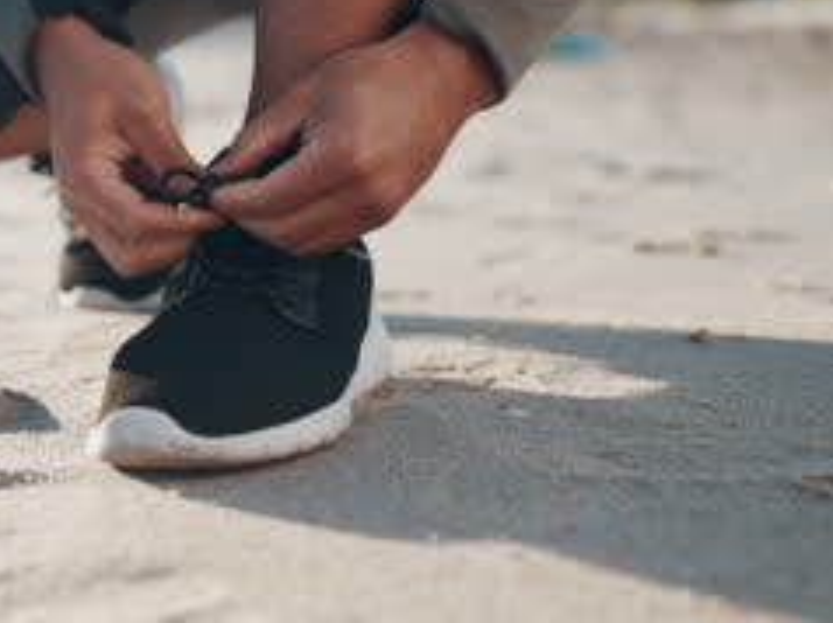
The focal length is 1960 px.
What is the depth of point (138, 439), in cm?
107.1
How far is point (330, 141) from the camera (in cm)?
107.7
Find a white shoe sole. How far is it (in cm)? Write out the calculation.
Location: (239, 449)
Opposite edges: (92, 456), (390, 376)
Span in the image = sqrt((390 - 92)^2 + (456 - 376)^2) = 309 px
Physical span: about 16.9 cm
Distance from the camera = focal length * physical span / span in the image = 1960 * 16.9 / 309 = 107.2 cm
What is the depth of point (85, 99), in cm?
116.3
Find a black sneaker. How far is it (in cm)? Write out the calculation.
Location: (246, 358)
Opposite edges: (85, 446), (372, 288)
Span in the image = sqrt((372 - 85)^2 + (446 - 288)^2) = 328 px
Physical span: about 18.7 cm
Distance from the camera = focal length * physical span / span in the image = 1960 * 18.7 / 328 = 111.7 cm
